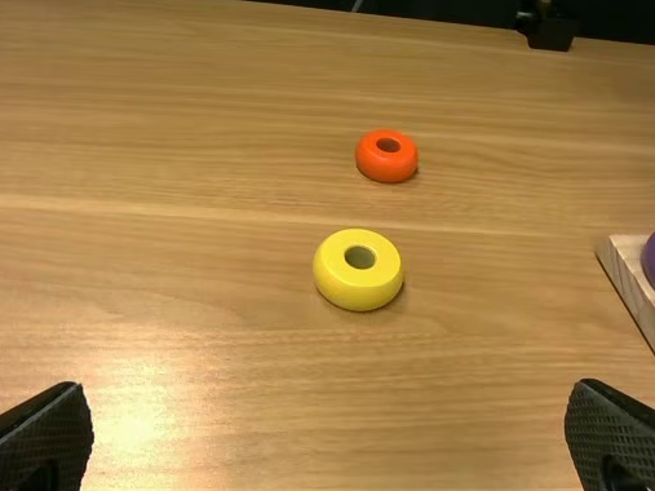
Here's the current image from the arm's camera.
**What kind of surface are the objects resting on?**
They are resting on a light brown surface with a wood grain.

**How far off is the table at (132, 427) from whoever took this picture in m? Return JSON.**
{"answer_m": 0.208}

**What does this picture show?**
A red ring and a yellow ring sit on a wooden surface between two dark gripper fingers, with part of a purple object on a wooden base at the right edge.

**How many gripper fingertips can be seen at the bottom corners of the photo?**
Two gripper fingertips can be seen.

